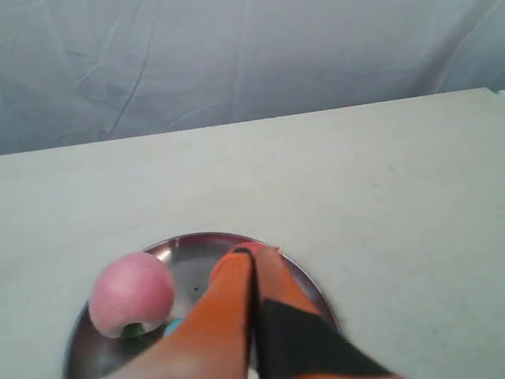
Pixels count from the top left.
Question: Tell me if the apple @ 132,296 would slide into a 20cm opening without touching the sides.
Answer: Yes

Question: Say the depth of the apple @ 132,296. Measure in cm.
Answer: 34.5cm

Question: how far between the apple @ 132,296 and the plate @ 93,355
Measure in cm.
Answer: 7.4cm

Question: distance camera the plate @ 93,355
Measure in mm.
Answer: 362mm

